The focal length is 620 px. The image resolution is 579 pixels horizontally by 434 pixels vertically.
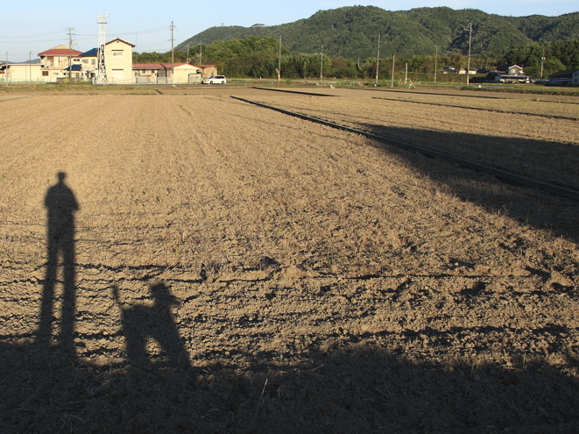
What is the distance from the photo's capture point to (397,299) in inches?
199

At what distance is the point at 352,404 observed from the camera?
3456 millimetres

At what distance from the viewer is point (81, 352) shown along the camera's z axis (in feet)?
12.9

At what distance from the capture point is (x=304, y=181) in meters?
10.4

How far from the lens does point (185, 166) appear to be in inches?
468

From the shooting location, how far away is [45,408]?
325cm

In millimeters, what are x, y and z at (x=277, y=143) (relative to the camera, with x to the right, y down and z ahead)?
(-327, -1875, 15848)

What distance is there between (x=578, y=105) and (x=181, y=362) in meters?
35.2

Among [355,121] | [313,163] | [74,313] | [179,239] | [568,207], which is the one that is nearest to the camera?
[74,313]

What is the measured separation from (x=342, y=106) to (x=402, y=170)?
21.1 m

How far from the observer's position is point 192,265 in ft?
18.8

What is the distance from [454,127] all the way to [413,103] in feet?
54.9

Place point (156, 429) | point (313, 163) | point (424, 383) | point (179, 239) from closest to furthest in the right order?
point (156, 429) < point (424, 383) < point (179, 239) < point (313, 163)

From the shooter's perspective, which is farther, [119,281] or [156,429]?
[119,281]

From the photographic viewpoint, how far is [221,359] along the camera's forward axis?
3907 mm

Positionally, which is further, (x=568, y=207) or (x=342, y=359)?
(x=568, y=207)

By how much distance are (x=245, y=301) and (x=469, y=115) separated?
24092mm

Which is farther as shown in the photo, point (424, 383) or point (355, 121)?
point (355, 121)

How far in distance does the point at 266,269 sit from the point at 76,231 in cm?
257

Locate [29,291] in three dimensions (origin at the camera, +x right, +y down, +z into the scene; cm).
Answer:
(-216, 62, 496)

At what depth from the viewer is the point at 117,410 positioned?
3264mm

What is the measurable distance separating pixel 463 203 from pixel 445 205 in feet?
1.14

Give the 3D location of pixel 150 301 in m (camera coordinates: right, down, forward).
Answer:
(-1.11, 0.67, 4.82)
